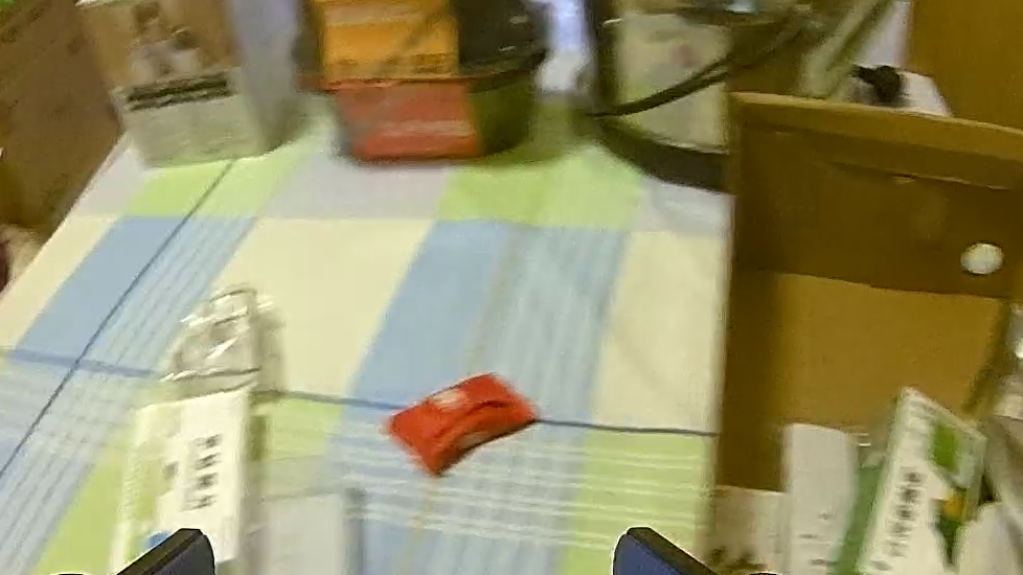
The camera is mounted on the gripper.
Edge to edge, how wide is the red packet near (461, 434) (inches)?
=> Roughly 1.6 inches.
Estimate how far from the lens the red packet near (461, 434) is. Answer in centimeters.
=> Roughly 42.4 centimeters.
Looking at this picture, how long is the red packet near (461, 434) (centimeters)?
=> Roughly 7.3 centimeters.
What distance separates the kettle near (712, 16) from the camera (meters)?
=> Roughly 0.469 meters.
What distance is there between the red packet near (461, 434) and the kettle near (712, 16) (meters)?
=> Roughly 0.330 meters.
